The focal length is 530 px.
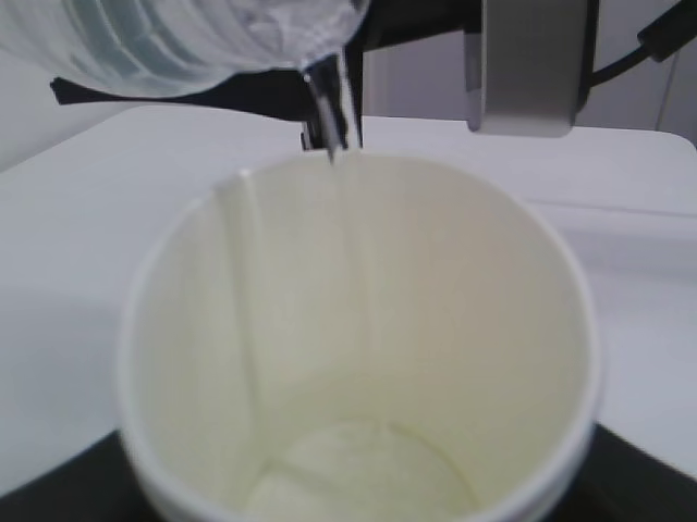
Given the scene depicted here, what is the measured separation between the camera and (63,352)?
0.27 metres

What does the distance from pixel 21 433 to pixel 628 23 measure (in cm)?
153.7

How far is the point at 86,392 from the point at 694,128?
168.2cm

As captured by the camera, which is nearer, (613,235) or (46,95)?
(613,235)

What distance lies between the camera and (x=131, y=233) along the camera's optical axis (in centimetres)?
37.4

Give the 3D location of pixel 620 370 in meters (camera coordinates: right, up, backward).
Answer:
(0.123, -0.058, -0.245)

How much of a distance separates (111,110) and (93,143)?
102 millimetres

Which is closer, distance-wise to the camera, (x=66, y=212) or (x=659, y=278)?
(x=659, y=278)

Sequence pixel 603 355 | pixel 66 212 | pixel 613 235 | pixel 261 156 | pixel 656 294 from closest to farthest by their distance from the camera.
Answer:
pixel 603 355, pixel 656 294, pixel 613 235, pixel 66 212, pixel 261 156

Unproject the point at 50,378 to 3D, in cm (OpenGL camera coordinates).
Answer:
(-14.1, -6.4, -25.5)

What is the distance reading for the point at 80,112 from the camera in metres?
0.57

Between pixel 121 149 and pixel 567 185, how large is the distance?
1.316 ft

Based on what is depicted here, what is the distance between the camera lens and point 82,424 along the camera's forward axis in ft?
0.76

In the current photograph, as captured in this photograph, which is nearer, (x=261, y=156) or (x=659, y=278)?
(x=659, y=278)

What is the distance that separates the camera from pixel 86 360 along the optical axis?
265 mm

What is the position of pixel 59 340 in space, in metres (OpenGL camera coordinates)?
(-0.149, -0.050, -0.279)

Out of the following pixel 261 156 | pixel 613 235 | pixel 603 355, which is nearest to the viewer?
pixel 603 355

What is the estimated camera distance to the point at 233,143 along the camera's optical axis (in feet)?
1.71

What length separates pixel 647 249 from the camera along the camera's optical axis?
1.083 feet

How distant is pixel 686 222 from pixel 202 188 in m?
0.35

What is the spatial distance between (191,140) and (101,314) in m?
0.28

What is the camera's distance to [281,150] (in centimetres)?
49.7

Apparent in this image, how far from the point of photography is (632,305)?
285 millimetres
